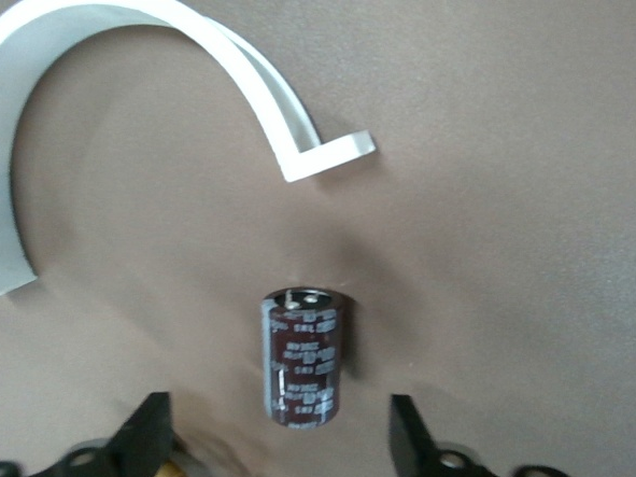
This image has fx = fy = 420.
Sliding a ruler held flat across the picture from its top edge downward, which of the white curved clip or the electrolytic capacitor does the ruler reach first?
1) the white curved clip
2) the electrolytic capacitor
1)

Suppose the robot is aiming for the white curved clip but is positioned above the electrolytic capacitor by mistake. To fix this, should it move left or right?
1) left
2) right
1)

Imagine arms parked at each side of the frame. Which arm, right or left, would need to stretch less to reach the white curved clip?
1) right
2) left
2)

